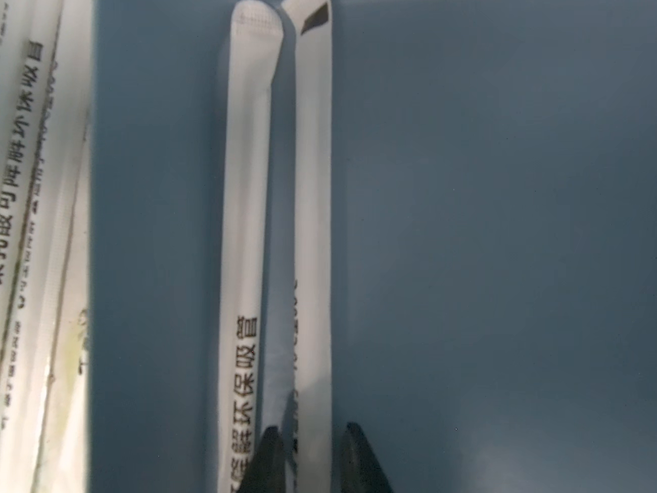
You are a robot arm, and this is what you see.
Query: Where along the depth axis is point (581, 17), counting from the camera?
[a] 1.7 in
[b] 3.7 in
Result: b
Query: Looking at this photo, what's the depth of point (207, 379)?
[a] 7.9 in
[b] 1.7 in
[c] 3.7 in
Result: c
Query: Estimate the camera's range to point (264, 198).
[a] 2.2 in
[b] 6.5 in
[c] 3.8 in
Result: c
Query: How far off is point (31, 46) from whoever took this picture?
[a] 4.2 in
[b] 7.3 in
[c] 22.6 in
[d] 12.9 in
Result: a
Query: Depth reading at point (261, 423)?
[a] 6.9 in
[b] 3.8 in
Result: b
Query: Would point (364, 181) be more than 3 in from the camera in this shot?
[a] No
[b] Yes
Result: b
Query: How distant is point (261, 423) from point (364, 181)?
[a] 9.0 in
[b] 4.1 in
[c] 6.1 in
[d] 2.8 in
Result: d
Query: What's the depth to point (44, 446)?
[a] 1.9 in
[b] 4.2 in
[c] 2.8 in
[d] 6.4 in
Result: b
